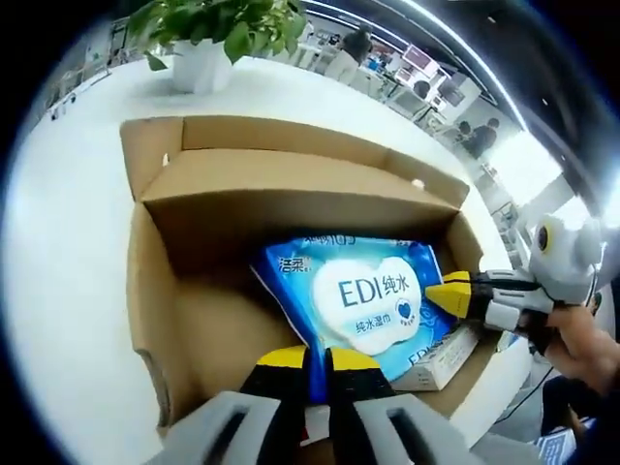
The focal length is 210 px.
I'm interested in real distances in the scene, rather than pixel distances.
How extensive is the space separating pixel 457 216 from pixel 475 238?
0.113 feet

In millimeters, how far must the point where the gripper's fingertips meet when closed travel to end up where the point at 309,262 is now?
44

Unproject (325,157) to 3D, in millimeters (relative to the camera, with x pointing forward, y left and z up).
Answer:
(249, -9, 124)

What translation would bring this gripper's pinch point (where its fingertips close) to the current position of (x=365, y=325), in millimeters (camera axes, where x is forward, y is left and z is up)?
(6, -34, 0)

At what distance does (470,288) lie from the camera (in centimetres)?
14.2

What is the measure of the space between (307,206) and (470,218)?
584 mm

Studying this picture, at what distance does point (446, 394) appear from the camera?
0.320ft

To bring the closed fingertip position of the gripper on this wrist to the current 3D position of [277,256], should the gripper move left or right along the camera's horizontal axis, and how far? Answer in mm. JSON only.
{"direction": "left", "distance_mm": 22}

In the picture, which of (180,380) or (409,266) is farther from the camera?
(409,266)

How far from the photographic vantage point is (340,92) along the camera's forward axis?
1.803ft

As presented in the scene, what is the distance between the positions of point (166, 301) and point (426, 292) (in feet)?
0.669

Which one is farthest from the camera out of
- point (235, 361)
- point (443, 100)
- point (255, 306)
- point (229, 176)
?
point (443, 100)

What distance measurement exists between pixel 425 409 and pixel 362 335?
0.079 metres

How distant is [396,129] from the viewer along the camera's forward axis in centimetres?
56.0

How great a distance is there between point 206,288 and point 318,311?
0.288ft

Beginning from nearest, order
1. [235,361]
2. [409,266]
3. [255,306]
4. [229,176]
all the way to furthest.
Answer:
[229,176] < [235,361] < [255,306] < [409,266]

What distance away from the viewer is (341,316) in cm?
12.3

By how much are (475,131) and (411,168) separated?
3.001m

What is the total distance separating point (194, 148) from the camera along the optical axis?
169 mm

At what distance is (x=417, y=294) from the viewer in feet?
0.546

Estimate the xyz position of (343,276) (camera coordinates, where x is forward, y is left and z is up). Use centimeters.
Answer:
(13.7, -1.6, -1.7)

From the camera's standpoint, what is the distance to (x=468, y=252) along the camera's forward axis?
19.3 centimetres

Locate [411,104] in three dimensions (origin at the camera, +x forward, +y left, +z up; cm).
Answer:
(179.6, -110.7, 177.8)

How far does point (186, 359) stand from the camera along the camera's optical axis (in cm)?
9.4

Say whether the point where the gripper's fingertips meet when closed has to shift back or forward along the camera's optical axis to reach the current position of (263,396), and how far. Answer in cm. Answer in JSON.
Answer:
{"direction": "back", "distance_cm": 6.6}

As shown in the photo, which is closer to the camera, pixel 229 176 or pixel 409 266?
pixel 229 176

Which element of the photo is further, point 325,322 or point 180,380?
point 325,322
